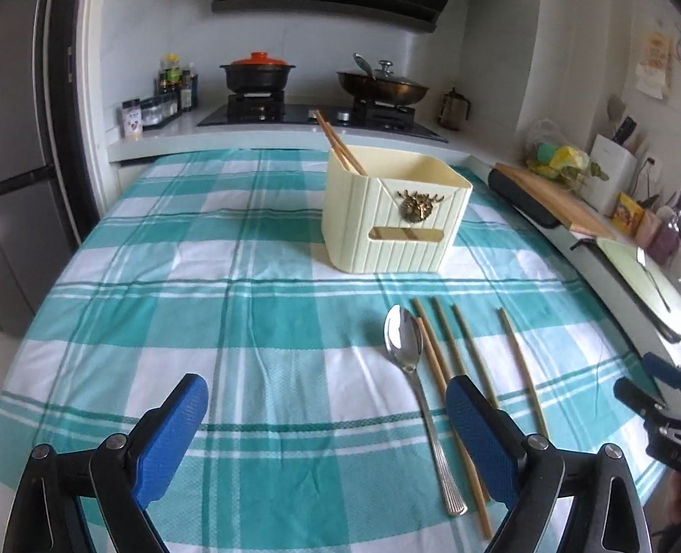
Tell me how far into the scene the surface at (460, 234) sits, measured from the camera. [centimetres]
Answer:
About 49 centimetres.
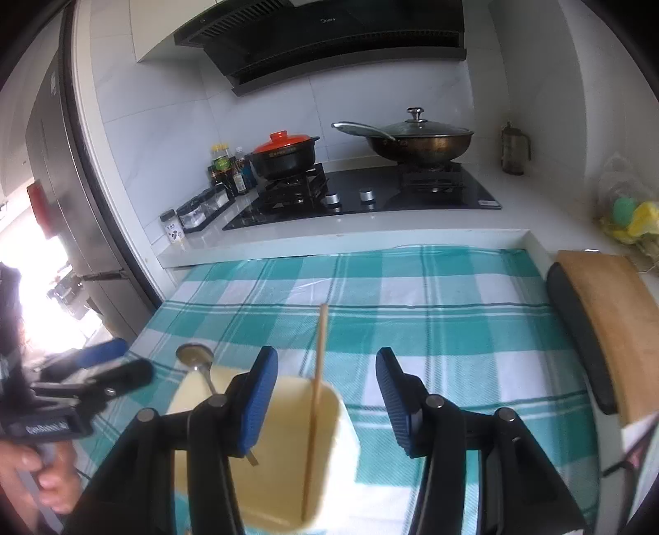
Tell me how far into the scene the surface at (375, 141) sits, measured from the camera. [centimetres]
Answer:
About 58 centimetres.
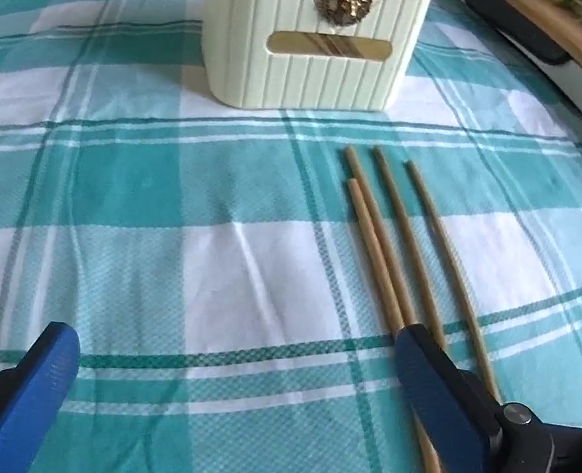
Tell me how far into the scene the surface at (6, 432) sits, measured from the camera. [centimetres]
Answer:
About 6 centimetres.
